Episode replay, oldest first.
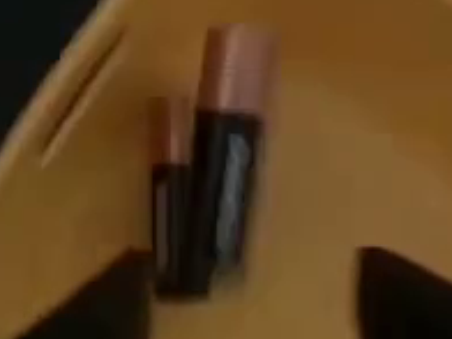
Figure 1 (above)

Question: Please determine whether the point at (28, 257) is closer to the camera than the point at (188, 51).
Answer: yes

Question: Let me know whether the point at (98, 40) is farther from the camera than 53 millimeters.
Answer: yes

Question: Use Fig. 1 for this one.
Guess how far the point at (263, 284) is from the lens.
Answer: 172 millimeters

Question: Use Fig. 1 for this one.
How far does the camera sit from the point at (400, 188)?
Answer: 179 millimeters

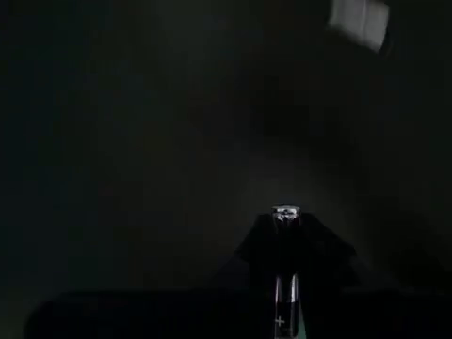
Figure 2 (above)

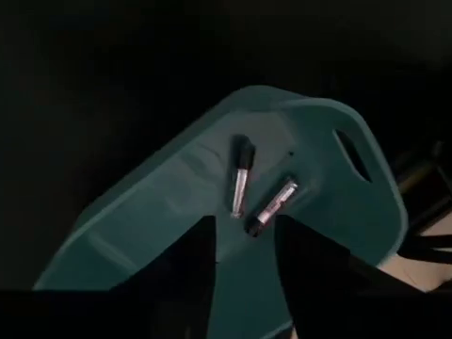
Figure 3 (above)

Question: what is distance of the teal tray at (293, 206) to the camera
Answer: 174 millimeters

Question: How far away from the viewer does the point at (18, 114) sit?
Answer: 134 millimeters

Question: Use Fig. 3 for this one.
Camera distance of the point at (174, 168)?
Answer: 155 millimeters

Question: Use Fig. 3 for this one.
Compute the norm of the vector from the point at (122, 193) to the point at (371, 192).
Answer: 113 millimeters

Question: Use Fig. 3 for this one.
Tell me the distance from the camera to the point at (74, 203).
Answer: 161 millimeters

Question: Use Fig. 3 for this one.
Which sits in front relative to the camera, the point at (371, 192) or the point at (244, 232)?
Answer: the point at (371, 192)

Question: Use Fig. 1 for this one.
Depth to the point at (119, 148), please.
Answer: 161 millimeters

